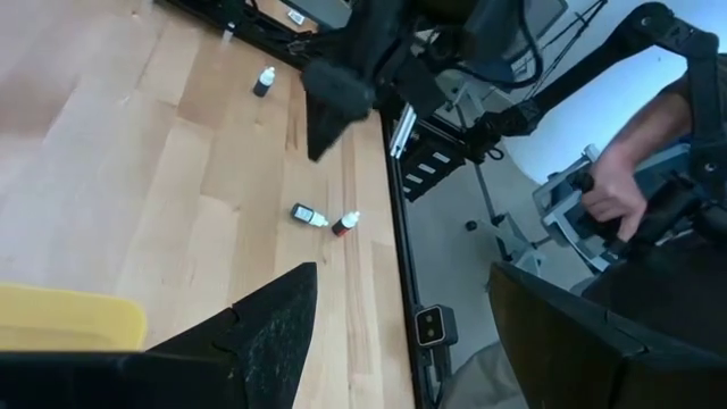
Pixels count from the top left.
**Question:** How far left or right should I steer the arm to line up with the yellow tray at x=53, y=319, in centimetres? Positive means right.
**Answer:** -25.2

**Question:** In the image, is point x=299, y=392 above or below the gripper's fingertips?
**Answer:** Below

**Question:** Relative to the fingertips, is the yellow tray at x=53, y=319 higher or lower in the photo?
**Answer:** Lower

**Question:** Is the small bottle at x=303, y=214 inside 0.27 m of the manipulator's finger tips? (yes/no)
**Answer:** No

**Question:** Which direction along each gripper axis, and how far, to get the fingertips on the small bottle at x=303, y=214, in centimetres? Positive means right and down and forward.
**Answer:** (-9.0, 10.9, 33.5)

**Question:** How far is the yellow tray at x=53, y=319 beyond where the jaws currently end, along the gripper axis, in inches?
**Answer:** 5.4

